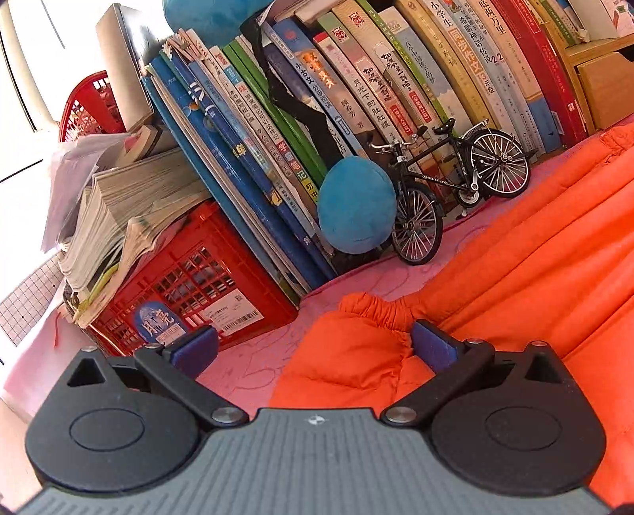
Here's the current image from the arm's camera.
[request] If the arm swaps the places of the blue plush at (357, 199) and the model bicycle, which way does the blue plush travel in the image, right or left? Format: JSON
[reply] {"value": "right"}
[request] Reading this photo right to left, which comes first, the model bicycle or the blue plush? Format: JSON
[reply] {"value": "the model bicycle"}
